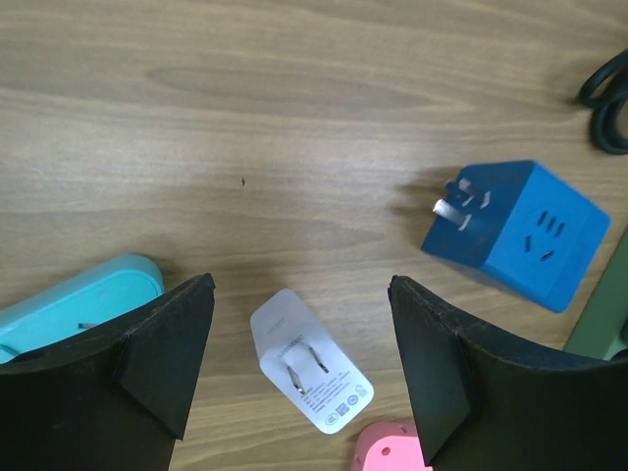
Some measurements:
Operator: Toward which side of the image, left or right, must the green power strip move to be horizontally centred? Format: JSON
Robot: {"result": "left"}
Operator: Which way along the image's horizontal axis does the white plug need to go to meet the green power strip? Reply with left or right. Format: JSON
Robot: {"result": "right"}
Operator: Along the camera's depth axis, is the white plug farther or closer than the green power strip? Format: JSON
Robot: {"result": "closer"}
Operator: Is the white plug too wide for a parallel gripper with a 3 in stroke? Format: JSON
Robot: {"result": false}
